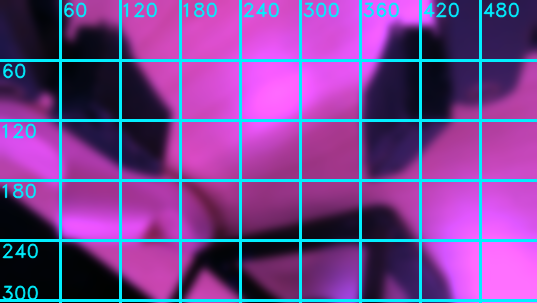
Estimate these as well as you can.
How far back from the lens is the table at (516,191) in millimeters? 202 mm
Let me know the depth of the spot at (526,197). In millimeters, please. 202 mm
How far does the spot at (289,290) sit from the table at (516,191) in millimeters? 287 mm
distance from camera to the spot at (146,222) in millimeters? 305 mm
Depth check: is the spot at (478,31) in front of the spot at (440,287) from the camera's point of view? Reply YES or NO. YES
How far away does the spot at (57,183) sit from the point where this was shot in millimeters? 377 mm
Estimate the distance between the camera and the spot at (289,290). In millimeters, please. 408 mm
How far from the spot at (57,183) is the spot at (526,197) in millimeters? 439 mm
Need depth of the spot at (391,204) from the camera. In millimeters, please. 250 mm
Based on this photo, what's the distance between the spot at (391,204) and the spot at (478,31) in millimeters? 215 mm
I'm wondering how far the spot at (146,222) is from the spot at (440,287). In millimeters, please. 267 mm
